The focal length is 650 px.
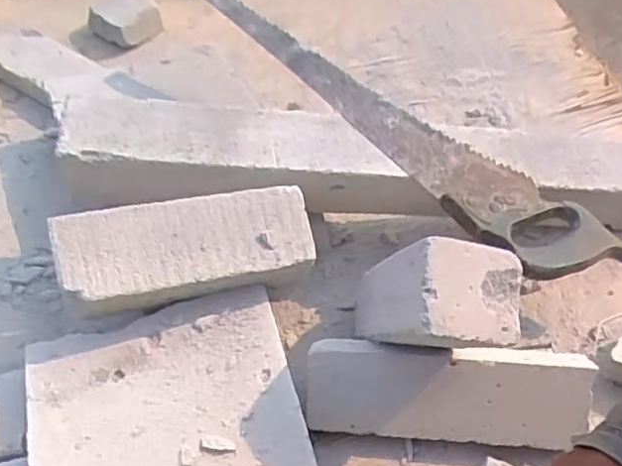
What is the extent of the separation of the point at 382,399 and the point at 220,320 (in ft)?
0.506

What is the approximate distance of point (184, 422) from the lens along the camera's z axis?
517mm

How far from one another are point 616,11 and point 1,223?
959mm

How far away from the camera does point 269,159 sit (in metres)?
0.614

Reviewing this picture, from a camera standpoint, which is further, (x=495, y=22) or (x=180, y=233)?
(x=495, y=22)

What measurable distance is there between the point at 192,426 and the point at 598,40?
33.83 inches

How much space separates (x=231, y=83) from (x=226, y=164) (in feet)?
0.885

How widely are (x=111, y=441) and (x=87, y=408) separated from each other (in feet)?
0.124

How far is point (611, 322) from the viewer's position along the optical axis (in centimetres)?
61.9

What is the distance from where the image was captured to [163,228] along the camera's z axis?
55.9 cm

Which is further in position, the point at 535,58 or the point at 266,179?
the point at 535,58

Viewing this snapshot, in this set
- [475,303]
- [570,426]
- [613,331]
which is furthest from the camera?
[613,331]

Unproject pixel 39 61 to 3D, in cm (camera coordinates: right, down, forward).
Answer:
(-34.3, -21.6, 93.4)

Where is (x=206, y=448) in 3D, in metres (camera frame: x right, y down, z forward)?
(-0.076, 0.163, 0.497)

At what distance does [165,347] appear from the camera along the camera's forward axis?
56.7 centimetres

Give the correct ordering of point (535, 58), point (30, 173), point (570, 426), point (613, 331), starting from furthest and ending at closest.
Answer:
point (535, 58), point (30, 173), point (613, 331), point (570, 426)

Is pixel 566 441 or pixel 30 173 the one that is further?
pixel 30 173

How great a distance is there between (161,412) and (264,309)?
0.391 feet

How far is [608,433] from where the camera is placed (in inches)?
12.99

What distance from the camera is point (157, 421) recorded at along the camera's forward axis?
519 mm

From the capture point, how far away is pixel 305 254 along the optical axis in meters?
0.569

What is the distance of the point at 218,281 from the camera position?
0.559m

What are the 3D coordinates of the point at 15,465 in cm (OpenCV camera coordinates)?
(-23.1, 18.7, 54.7)
